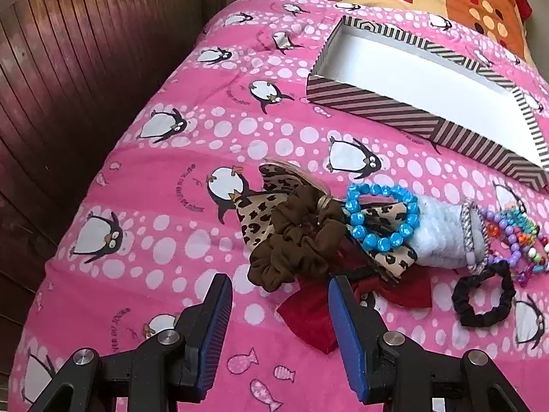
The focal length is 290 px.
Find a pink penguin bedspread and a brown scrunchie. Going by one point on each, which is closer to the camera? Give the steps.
Pink penguin bedspread: pixel (154, 228), depth ≈ 21.0 cm
Brown scrunchie: pixel (305, 241), depth ≈ 18.1 cm
Compare the depths: 18.1 < 21.0
Answer: brown scrunchie
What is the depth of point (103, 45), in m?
0.317
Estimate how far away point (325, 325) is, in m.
0.170
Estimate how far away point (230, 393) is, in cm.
15.4
